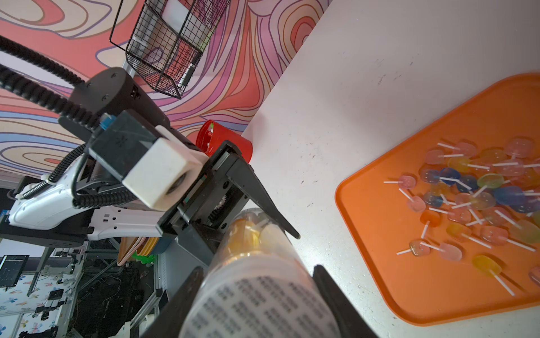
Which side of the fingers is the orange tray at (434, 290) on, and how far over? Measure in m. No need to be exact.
0.24 meters right.
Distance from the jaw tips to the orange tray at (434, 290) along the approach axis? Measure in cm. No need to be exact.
10 centimeters.
